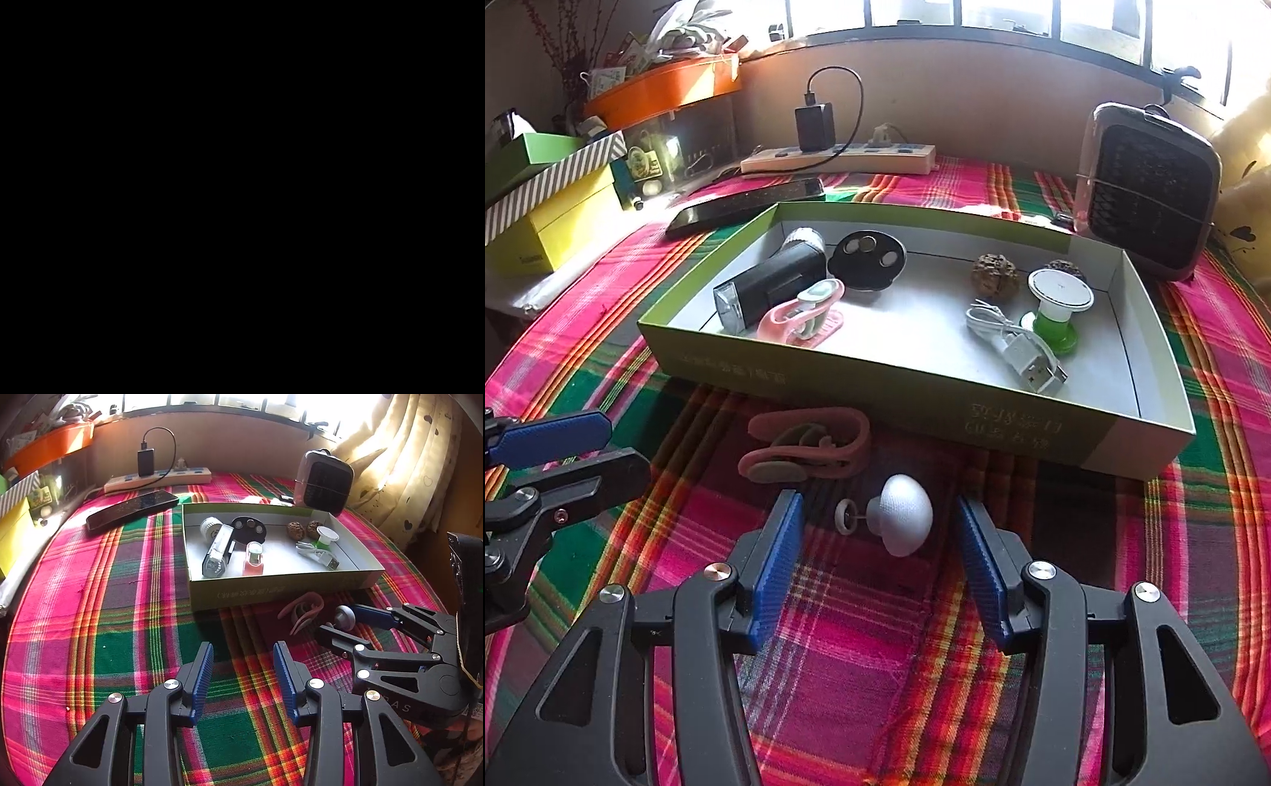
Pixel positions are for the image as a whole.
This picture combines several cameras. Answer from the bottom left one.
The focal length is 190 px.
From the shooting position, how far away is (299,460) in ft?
1.71

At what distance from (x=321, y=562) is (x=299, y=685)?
196mm

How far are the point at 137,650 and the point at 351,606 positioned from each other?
0.667 ft

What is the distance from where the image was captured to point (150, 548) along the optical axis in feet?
0.69

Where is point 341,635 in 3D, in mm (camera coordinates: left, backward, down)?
(-78, -132, 35)

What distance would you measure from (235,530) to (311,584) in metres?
0.12

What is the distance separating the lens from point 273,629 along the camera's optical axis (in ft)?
0.54

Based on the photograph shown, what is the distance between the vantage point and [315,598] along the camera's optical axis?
17.2 cm

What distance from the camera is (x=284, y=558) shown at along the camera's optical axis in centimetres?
23.3

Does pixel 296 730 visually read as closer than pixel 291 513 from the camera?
Yes

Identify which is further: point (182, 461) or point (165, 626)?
point (182, 461)

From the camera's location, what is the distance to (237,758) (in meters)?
0.09

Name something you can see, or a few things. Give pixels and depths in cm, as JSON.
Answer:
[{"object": "box", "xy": [274, 588], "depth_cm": 16.5}, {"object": "small heater", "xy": [324, 482], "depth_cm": 30.7}, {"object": "dark phone", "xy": [133, 508], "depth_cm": 25.7}, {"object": "power strip", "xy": [193, 479], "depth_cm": 37.9}]

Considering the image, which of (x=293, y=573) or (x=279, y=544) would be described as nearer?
(x=293, y=573)

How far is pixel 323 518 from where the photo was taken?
299 millimetres

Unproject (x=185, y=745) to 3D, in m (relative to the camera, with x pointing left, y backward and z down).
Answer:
(0.036, -0.091, 0.099)

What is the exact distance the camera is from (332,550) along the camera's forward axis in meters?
0.27

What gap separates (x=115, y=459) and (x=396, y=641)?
0.75 m
